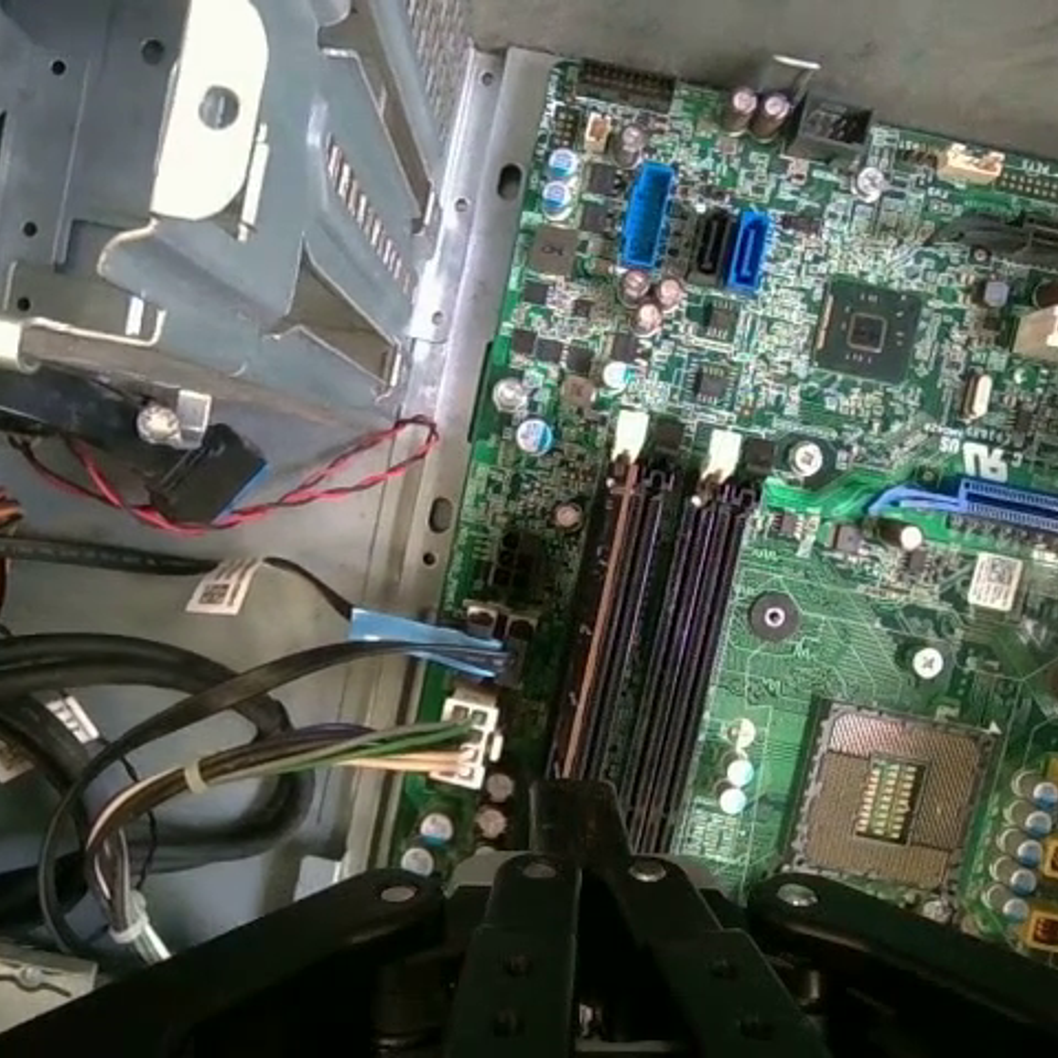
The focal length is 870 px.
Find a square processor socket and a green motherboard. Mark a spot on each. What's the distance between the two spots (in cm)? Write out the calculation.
Square processor socket: at (895, 781), depth ≈ 21.5 cm
Green motherboard: at (887, 457), depth ≈ 20.9 cm
Offset in the image plane ≈ 8.0 cm
Depth offset = 21.5 - 20.9 = 0.6 cm
Straight-line distance = √(offset in the image plane² + depth offset²) = √(8.0² + 0.6²) = 8.0 cm
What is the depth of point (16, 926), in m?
0.182
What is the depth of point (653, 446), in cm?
19.2
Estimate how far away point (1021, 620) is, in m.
0.212
